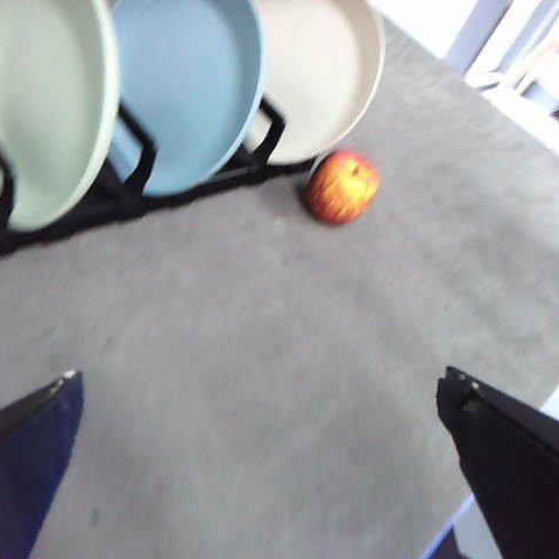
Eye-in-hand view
Does a 3 centimetres opening suffice to grasp the apple near <344, 183> across its width?

no

